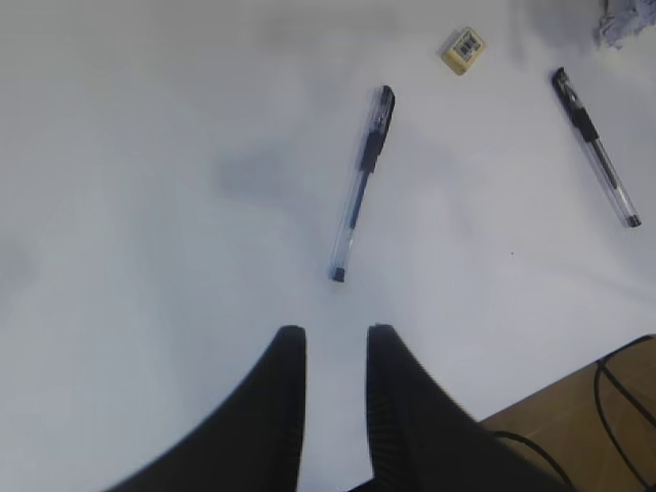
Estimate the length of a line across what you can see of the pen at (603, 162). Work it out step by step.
Physical size ≈ 14.9 cm
Edges: (555, 72), (637, 226)
Apparent size = sqrt((637 - 555)^2 + (226 - 72)^2) = 174 px
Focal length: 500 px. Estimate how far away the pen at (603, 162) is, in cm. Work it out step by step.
Distance = focal length * physical size / apparent size = 500 * 14.9 / 174 = 42.8 cm
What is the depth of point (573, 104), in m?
0.43
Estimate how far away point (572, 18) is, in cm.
45.4
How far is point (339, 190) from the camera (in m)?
0.35
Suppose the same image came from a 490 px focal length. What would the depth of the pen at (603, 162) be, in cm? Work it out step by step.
Distance = focal length * physical size / apparent size = 490 * 14.9 / 174 = 42.0 cm
